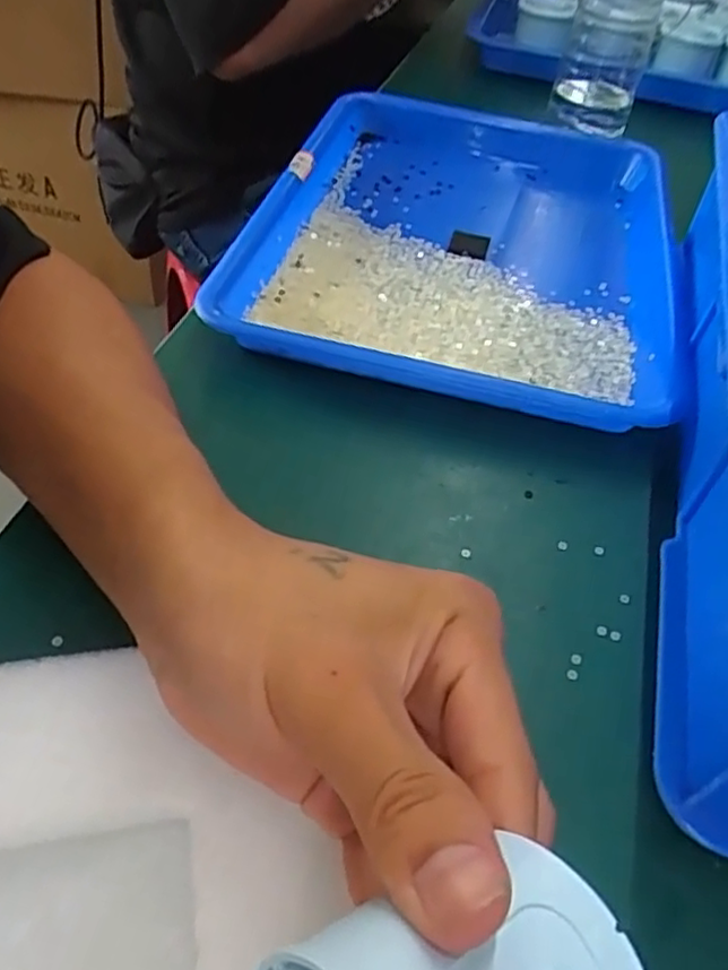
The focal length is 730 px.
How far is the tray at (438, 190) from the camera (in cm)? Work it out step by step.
Endpoints: (205, 280), (681, 374)
True size: about 31.3 cm
Apparent size = sqrt((681 - 205)^2 + (374 - 280)^2) = 485 px
Depth = focal length * true size / apparent size = 730 * 31.3 / 485 = 47.1 cm
